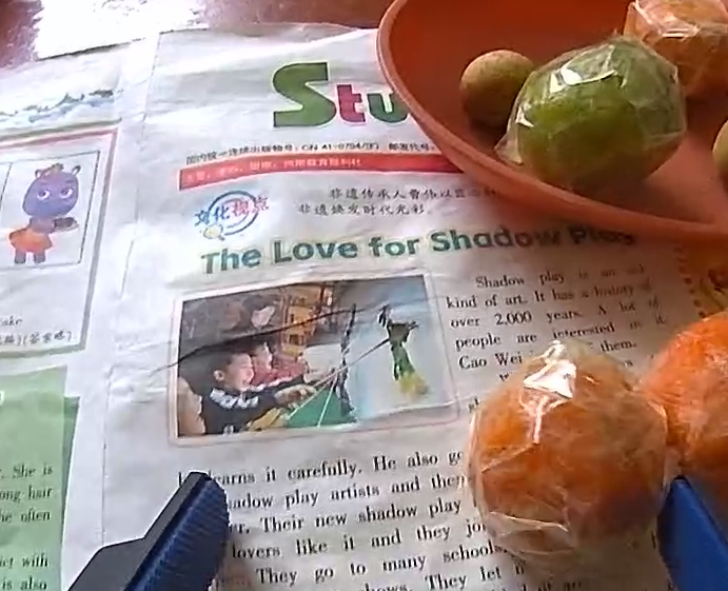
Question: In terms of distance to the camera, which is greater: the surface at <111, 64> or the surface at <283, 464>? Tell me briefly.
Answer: My answer is the surface at <111, 64>.

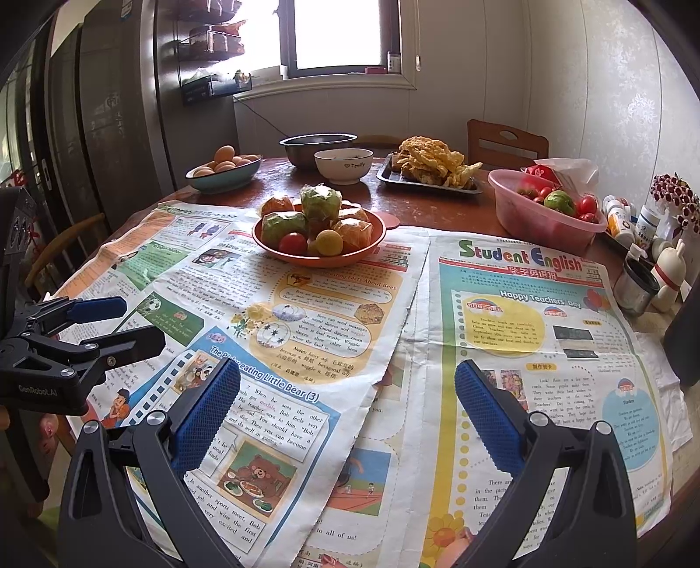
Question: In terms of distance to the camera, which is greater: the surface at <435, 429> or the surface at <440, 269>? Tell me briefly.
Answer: My answer is the surface at <440, 269>.

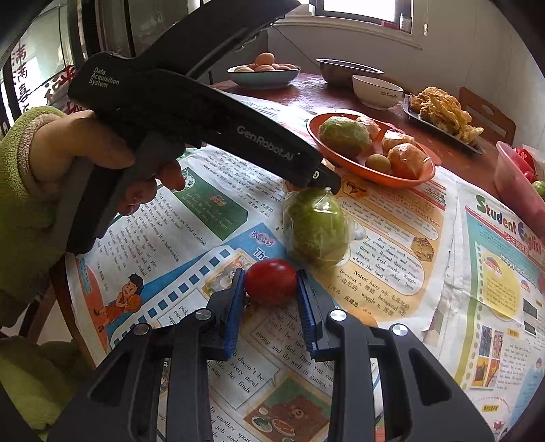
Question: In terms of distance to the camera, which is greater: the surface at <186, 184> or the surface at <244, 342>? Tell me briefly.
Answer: My answer is the surface at <186, 184>.

